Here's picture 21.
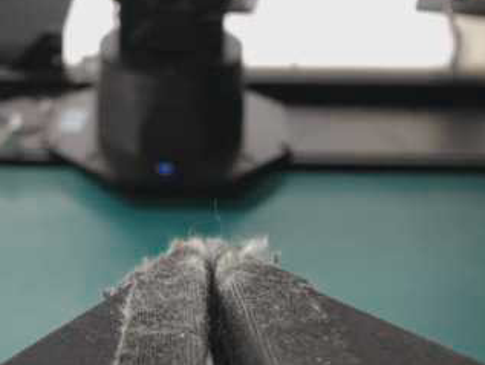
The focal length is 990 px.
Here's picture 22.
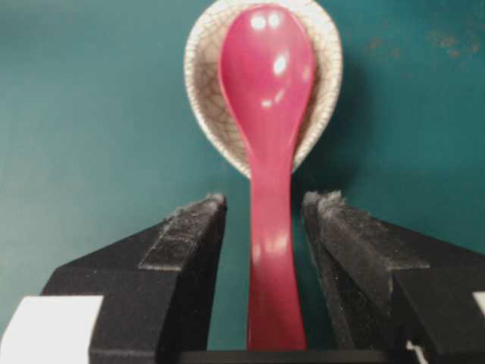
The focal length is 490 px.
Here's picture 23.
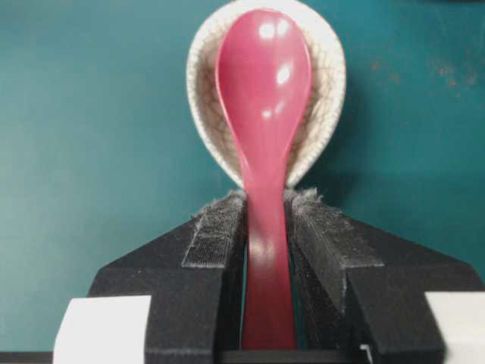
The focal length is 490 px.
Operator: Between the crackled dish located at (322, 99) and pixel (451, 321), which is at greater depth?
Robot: crackled dish located at (322, 99)
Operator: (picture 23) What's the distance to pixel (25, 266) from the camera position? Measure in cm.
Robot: 18.9
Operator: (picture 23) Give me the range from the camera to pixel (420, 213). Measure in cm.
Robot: 20.1
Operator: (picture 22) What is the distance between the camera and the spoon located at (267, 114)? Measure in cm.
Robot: 19.4
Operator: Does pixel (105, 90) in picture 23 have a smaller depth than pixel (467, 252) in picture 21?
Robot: yep
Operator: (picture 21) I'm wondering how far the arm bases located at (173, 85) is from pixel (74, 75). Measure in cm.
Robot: 22.0
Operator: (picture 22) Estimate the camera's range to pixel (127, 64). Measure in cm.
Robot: 23.5
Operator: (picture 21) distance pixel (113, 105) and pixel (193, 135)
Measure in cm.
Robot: 6.6
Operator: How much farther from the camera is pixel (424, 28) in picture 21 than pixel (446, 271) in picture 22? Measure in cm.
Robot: 107.8
